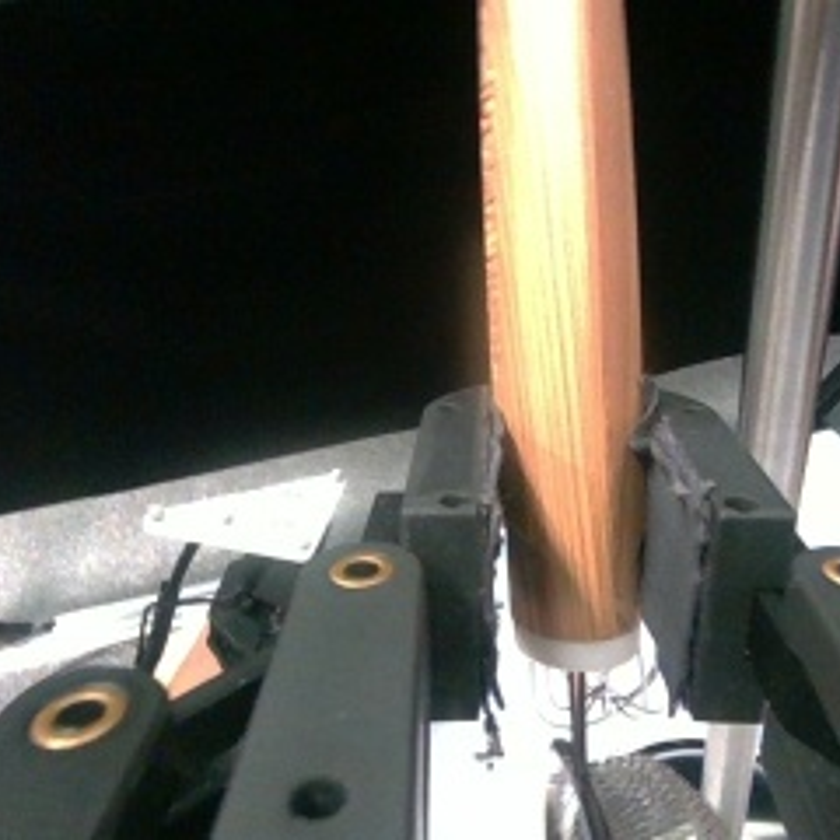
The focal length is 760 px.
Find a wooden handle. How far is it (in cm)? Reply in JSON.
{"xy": [554, 61], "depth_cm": 9.2}
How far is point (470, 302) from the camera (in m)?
1.365
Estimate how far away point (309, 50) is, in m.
1.068
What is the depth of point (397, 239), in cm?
125.8
